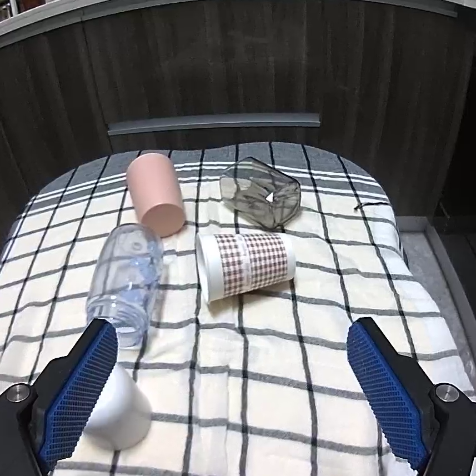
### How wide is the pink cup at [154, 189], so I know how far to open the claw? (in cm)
6.4 cm.

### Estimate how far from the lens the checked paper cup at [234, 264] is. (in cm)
32.2 cm.

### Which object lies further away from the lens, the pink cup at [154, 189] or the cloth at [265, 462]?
The pink cup.

